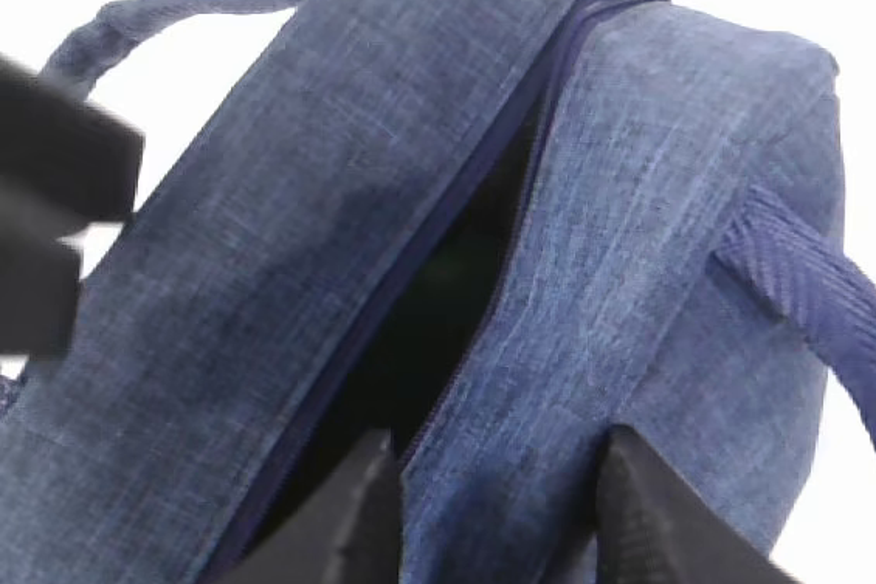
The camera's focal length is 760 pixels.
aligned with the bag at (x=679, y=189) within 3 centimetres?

no

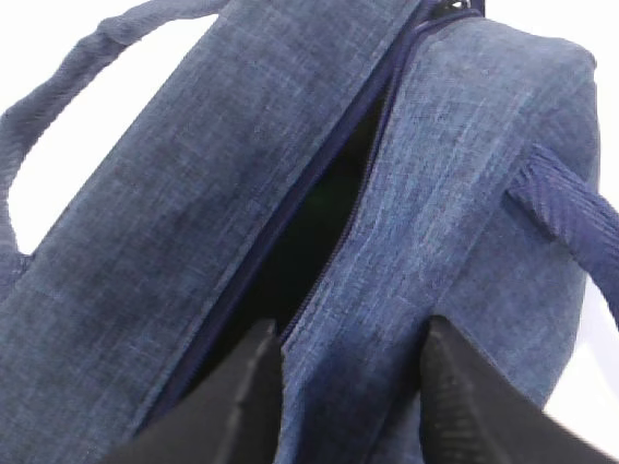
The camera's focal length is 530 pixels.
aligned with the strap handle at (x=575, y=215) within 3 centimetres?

no

